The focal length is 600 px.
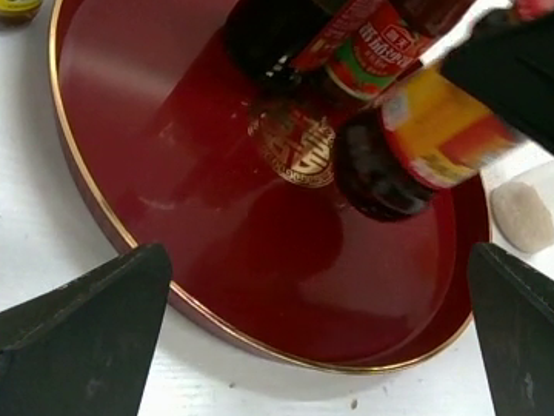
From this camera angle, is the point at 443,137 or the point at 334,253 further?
the point at 334,253

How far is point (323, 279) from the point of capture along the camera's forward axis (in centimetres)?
33.2

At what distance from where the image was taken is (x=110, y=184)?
0.933ft

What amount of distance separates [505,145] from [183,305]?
16.2cm

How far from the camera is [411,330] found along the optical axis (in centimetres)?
35.0

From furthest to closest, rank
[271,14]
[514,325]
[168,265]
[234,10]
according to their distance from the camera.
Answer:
[234,10], [271,14], [168,265], [514,325]

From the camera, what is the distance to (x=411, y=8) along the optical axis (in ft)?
1.105

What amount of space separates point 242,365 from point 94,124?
0.134 metres

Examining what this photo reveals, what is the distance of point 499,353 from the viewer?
0.392 ft

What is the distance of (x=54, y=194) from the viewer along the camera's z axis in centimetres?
27.1

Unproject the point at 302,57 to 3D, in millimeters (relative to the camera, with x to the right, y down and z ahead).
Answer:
(15, -88, 350)

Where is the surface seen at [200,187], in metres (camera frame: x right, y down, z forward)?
(-0.038, -0.011, 0.314)

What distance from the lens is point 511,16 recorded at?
0.802 feet

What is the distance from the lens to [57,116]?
26.3 centimetres

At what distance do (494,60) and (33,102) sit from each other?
0.680 feet

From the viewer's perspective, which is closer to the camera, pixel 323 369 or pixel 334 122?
pixel 323 369

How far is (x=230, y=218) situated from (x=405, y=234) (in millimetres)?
131

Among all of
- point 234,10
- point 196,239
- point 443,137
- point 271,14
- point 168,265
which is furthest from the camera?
point 234,10

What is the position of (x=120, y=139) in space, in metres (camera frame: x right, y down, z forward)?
(-0.075, -0.034, 0.299)

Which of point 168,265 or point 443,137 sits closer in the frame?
point 168,265

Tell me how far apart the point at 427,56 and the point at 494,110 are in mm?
298

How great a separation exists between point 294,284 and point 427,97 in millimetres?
118

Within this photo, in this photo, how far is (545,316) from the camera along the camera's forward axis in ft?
0.302
